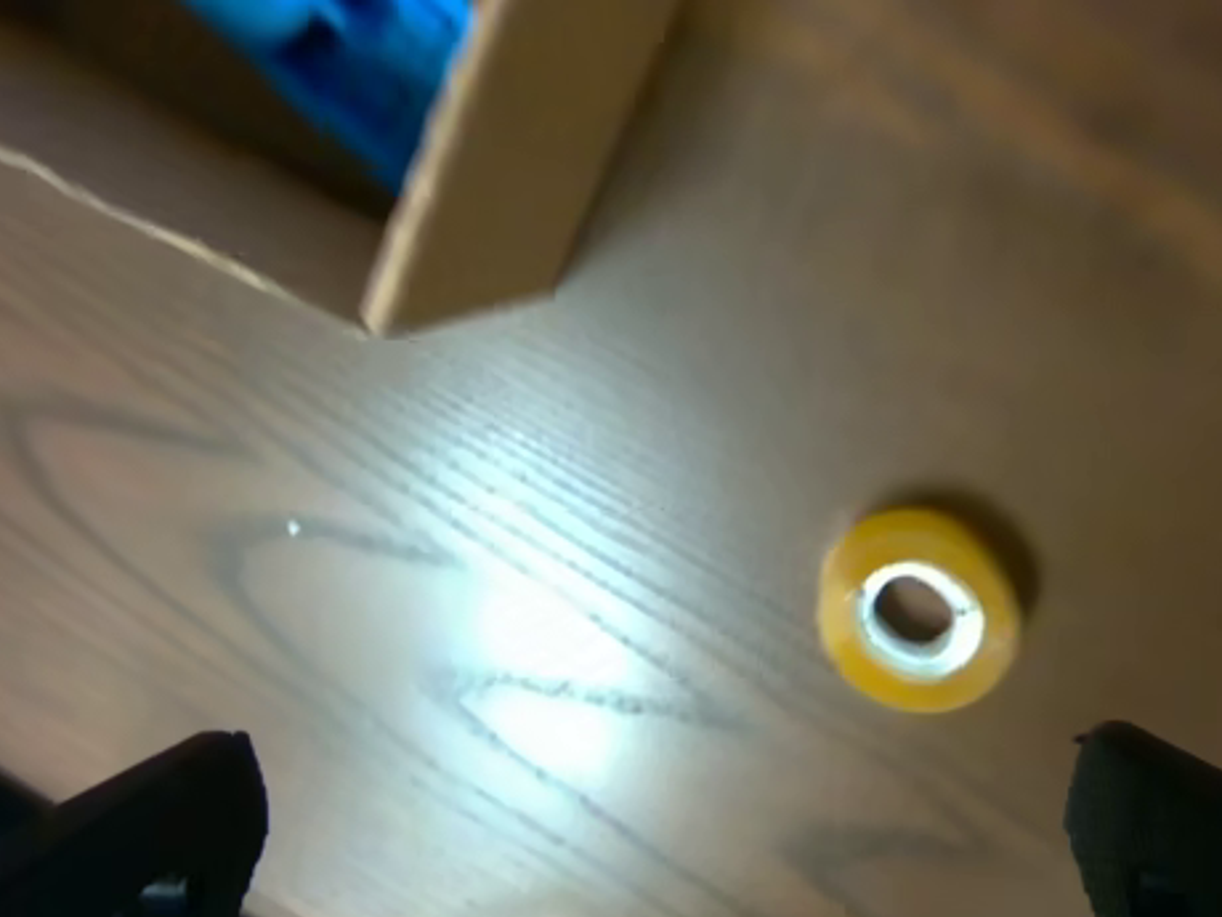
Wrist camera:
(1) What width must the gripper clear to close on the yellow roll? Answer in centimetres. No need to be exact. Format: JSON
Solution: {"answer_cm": 6}
